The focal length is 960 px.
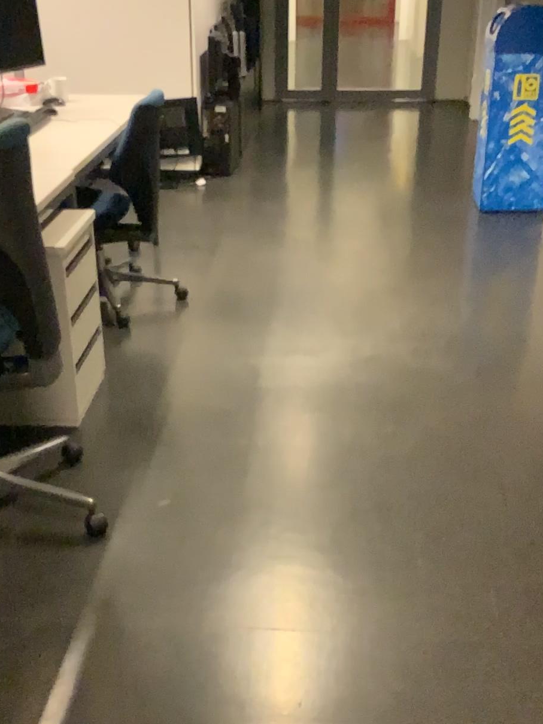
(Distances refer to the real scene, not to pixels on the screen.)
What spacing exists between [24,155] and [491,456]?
1.64 meters

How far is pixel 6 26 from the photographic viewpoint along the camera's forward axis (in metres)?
4.18

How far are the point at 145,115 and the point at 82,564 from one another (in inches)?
84.6

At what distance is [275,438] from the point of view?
3055mm

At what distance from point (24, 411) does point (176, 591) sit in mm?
972

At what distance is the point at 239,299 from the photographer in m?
4.24

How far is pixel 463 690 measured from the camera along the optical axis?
2024 mm

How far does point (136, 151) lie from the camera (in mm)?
3981

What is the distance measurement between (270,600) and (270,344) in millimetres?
1607

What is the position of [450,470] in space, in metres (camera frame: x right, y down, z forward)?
(0.54, 0.32, 2.88)

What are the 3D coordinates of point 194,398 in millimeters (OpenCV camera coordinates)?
(-267, 127, 3329)

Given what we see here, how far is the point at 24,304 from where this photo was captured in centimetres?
232

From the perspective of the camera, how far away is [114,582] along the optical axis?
7.78ft

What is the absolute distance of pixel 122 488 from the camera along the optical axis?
109 inches

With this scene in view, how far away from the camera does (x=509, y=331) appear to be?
3924 mm

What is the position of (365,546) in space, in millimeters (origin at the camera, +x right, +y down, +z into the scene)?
(246, 485, 2514)
